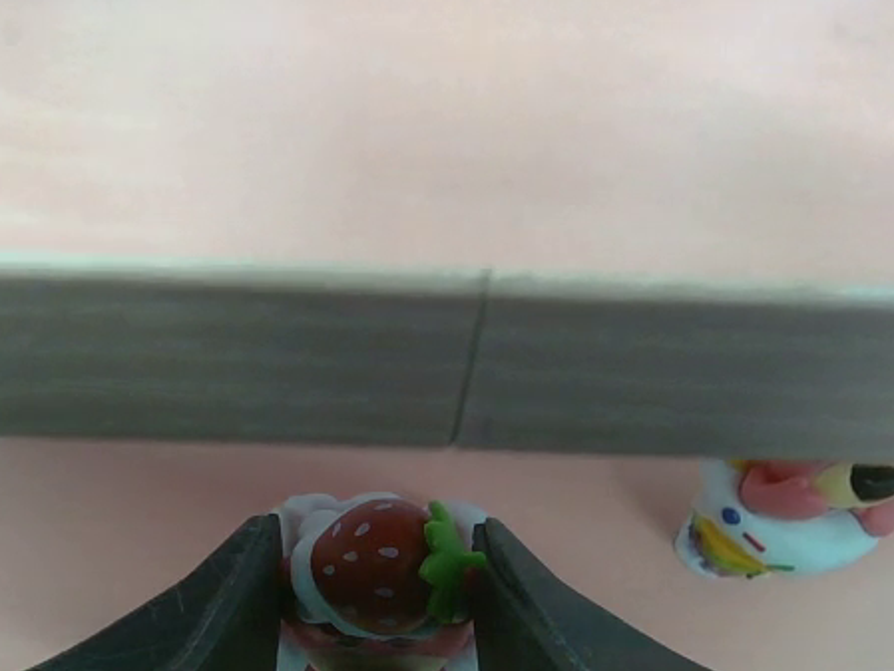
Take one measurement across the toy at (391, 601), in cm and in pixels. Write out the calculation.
True size ≈ 2.8 cm
Opposite edges: (292, 595), (465, 606)
Apparent size = √((465 - 292)² + (606 - 595)²) = 173 px
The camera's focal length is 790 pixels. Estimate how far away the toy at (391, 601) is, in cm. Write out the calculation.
Distance = focal length · true size / apparent size = 790 · 2.8 / 173 = 12.8 cm
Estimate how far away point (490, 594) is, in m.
0.11
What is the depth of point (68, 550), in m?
0.20
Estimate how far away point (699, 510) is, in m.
0.18
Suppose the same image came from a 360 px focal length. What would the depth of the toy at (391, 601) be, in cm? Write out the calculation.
Distance = focal length · true size / apparent size = 360 · 2.8 / 173 = 5.8 cm
